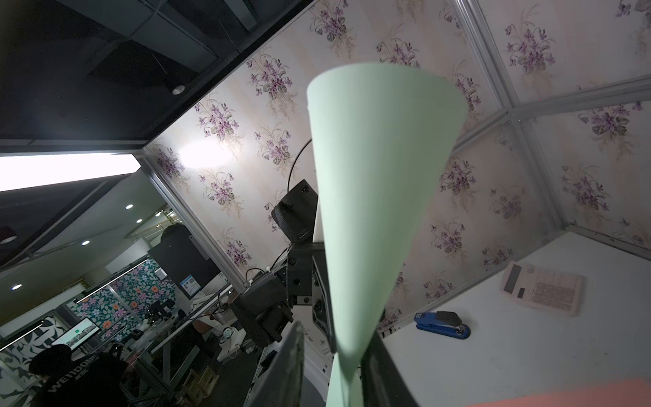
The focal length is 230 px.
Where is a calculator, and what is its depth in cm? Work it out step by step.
Position in the image: (541, 289)
Edge pixels: (536, 308), (545, 269)
Span in pixels = √((545 − 536)² + (308 − 269)²) = 40 px
Actual span ≈ 10.8 cm
Distance from the camera = focal length × actual span ÷ span in pixels = 230 × 10.8 ÷ 40 = 62.1 cm
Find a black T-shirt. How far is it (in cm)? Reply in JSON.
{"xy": [84, 385], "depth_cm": 191.8}
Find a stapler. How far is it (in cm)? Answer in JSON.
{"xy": [441, 323], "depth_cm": 64.8}
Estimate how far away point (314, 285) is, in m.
0.22
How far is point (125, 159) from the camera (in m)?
0.63
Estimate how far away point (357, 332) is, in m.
0.07
